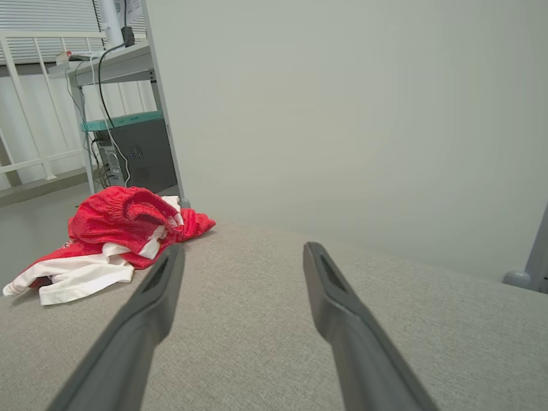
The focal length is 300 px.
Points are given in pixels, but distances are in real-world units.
[request] I'd like to know the distance between the spot at 156,12 and the spot at 209,22.
[reply] About 20.6cm.
[request] I'd like to know the distance between the spot at 197,118 and the spot at 405,189.
[reply] About 60.4cm.
[request] I'd like to know the distance between the spot at 79,11 and the spot at 383,368.
[reply] About 301.4cm.
[request] Has the spot at 79,11 got more than 530cm of space between it and the camera? (yes/no)
[reply] No
